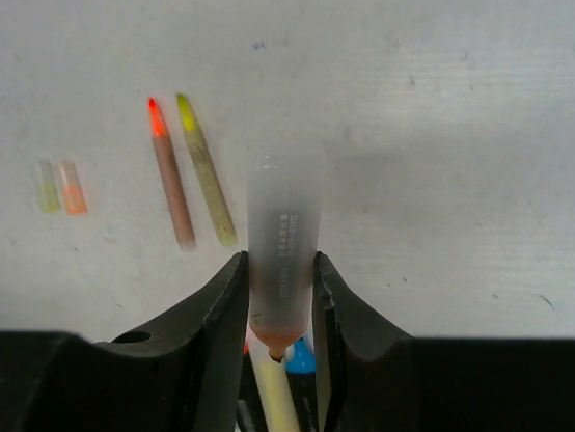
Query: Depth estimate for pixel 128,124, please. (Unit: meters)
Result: 0.293 meters
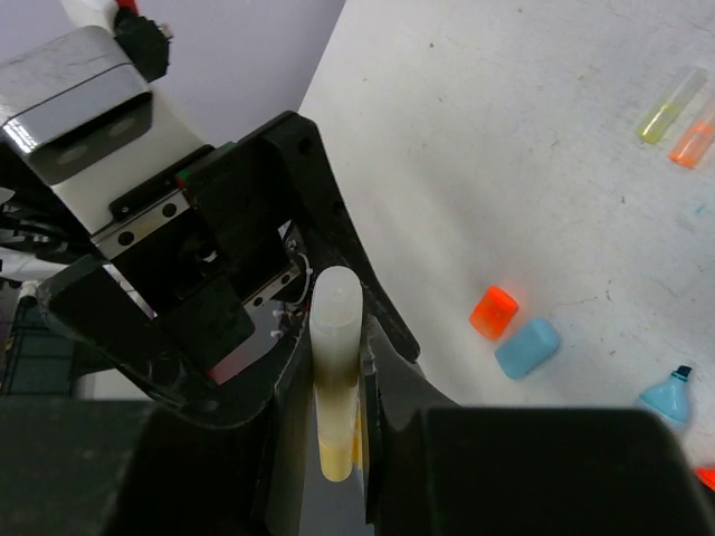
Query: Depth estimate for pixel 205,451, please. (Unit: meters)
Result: 0.045 meters
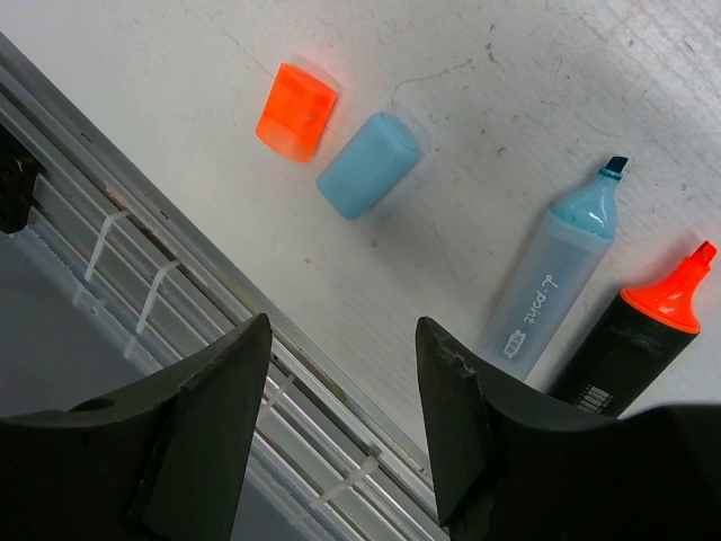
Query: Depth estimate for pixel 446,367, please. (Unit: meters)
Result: 0.100 meters
